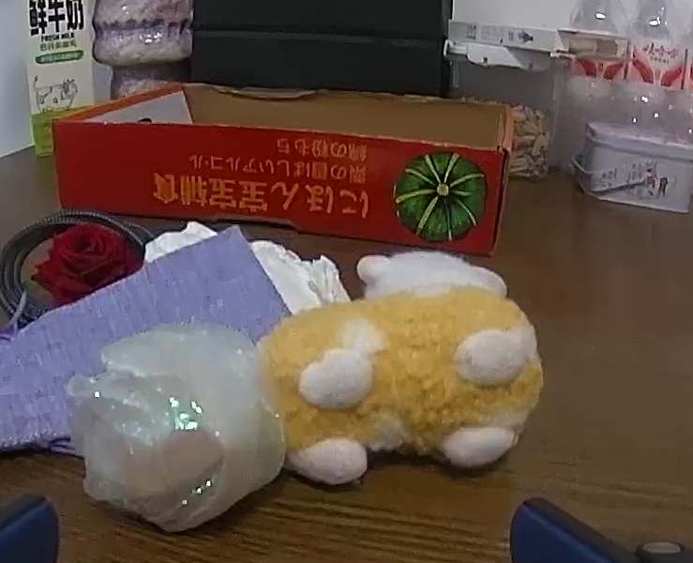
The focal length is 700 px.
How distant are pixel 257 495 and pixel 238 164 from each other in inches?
11.15

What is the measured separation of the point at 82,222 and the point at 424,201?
0.690 feet

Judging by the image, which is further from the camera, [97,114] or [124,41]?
[124,41]

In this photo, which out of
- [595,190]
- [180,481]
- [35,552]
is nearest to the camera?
[35,552]

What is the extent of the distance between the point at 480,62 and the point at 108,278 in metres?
0.423

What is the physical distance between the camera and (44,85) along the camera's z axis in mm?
672

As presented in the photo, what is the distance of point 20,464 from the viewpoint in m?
0.226

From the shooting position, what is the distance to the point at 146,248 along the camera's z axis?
327 mm

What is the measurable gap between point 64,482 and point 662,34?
0.692 meters

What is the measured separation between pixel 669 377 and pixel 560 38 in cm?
35.9

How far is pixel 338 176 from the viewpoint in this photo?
44.8 cm

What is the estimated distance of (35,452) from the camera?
0.765 feet

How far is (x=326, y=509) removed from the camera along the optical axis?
0.218m

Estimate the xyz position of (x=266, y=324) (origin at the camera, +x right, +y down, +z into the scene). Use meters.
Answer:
(-0.034, 0.018, 0.294)

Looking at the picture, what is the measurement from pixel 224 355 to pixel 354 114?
48.7 cm

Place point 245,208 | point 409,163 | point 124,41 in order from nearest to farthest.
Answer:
point 409,163
point 245,208
point 124,41

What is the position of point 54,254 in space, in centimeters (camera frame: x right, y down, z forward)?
(-14.9, -1.5, 33.7)

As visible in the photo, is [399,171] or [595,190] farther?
[595,190]

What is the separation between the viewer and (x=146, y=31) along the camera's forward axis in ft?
2.203

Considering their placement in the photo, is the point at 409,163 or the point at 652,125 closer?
the point at 409,163

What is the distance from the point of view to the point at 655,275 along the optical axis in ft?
1.446

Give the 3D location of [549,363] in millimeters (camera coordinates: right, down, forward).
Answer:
(97, 38, 320)

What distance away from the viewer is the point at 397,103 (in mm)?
642
